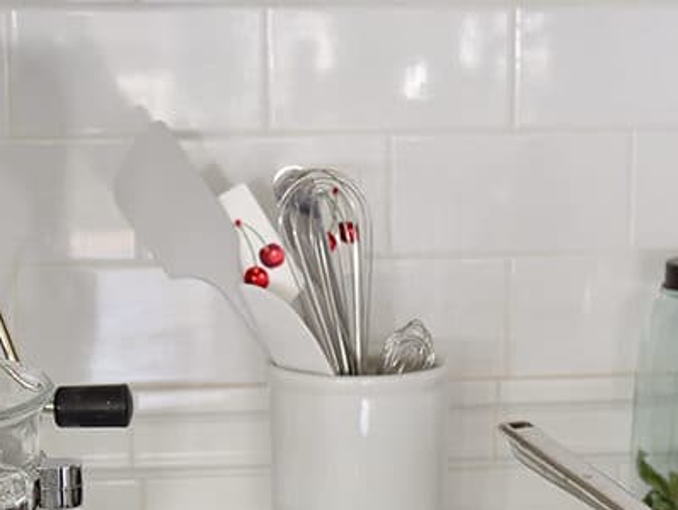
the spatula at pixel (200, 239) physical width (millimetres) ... 55
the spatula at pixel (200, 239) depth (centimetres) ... 181.3
